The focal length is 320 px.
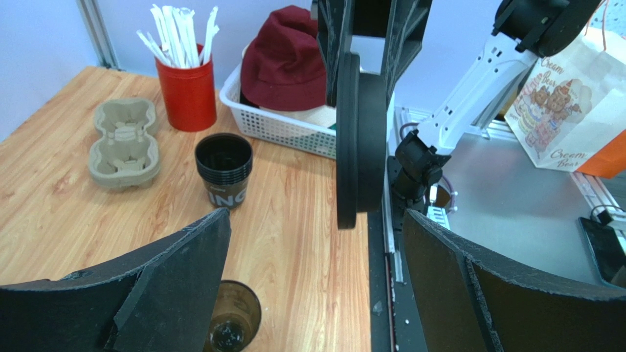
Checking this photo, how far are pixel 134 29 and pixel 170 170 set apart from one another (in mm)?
424

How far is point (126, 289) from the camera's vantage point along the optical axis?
68mm

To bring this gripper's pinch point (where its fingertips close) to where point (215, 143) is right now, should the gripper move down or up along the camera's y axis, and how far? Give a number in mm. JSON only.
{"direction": "up", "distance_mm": 79}

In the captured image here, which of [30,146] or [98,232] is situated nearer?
[98,232]

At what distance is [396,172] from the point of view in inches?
26.61

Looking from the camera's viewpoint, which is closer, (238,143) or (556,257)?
(238,143)

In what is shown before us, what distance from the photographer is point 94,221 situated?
0.518m

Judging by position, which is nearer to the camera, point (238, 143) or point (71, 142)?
point (238, 143)

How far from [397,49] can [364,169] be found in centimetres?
7.2

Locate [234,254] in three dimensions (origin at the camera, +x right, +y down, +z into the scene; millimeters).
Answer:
(-137, 124, 523)

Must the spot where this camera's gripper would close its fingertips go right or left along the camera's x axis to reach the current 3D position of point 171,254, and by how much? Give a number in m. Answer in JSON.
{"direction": "left", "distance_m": 0.041}

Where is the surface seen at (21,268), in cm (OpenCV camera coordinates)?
(-42.6, 12.8, 45.3)

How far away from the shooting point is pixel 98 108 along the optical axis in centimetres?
59.9

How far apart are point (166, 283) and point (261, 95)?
574 millimetres

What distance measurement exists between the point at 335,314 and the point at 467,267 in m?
0.441

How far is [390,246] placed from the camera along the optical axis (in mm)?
579

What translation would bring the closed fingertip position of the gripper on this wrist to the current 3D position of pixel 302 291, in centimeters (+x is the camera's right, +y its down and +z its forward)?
(-2.3, 15.8, 35.1)

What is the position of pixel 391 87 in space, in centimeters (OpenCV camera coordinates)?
(3.8, -4.7, 16.3)

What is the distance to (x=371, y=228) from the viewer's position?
609mm

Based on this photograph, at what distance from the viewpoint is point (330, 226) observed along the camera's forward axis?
59.0cm

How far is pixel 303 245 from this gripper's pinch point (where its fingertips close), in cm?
41.7

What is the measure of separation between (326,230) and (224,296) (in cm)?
22.5

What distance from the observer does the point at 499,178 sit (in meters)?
0.756

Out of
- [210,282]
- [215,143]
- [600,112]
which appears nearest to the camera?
[210,282]

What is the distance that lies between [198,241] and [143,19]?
0.856 m

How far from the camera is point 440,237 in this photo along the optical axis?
106mm

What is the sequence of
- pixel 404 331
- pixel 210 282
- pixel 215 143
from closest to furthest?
1. pixel 210 282
2. pixel 404 331
3. pixel 215 143
